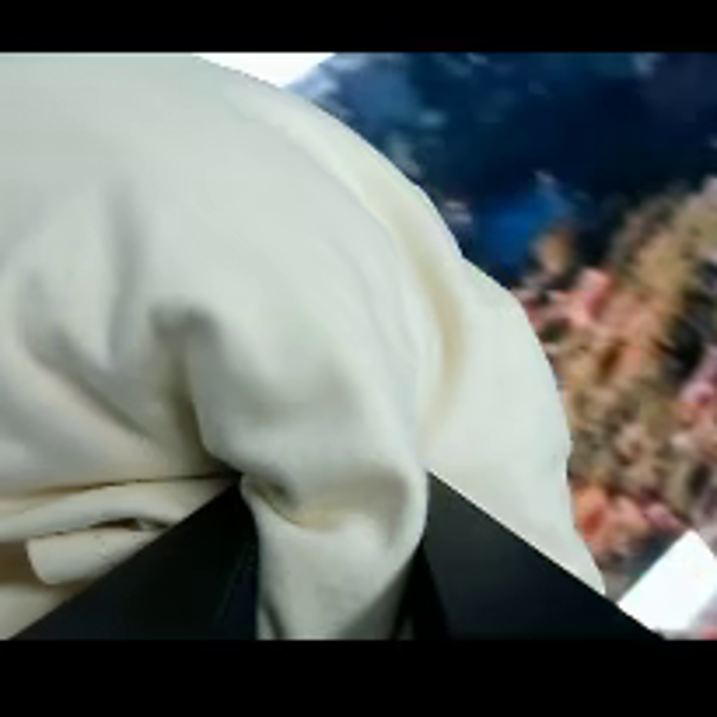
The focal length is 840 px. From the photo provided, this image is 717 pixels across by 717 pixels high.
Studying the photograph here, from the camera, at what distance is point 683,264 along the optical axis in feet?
1.173

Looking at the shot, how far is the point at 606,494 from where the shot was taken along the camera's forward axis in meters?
0.348

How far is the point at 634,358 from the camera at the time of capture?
349mm

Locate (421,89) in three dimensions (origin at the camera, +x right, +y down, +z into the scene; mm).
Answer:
(23, -99, 309)

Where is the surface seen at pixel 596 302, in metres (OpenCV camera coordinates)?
(0.096, -0.023, 0.341)

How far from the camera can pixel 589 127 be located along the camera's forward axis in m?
0.337

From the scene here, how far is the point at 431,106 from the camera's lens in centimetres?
31.1

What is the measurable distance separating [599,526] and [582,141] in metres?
0.156

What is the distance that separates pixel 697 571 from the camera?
0.369 meters

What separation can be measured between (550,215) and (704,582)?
0.579 ft

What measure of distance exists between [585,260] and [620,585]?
13.7cm

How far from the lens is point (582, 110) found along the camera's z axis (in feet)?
1.102

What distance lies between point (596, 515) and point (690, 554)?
0.055 metres

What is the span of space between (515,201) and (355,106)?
7.3 cm

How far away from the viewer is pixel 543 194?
33.0 centimetres

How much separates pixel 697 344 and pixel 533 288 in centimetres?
8.6

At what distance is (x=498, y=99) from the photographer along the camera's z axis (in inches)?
12.65

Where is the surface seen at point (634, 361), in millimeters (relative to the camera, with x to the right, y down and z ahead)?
(114, 1, 349)
